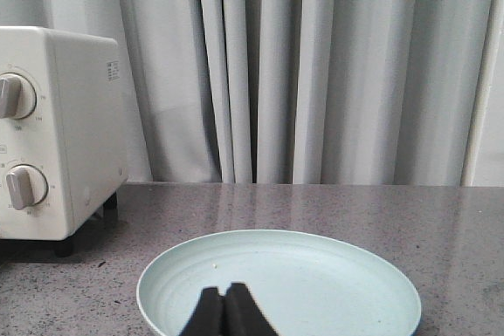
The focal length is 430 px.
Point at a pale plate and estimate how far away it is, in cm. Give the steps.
Location: (341, 305)
Opposite edges: (145, 268), (415, 330)
Size in the image = √((415 − 145)² + (330 − 268)²) = 277 px
True size ≈ 19.3 cm
Distance from the camera = focal length × true size ÷ size in the image = 430 × 19.3 ÷ 277 = 30.0 cm
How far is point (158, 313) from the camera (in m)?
0.304
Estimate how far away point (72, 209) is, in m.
0.385
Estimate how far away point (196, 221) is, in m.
0.509
